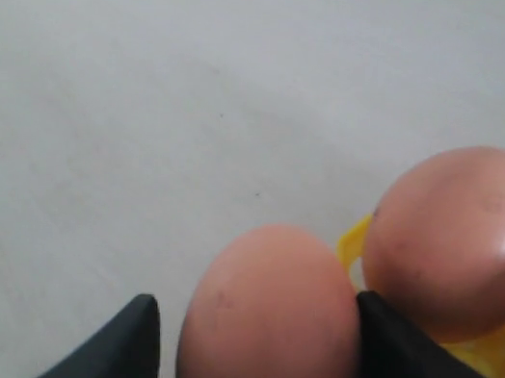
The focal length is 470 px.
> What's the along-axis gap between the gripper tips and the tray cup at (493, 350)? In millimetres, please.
11 millimetres.
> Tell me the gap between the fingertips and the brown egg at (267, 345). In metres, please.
0.029 metres.
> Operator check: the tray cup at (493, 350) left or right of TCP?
Right.
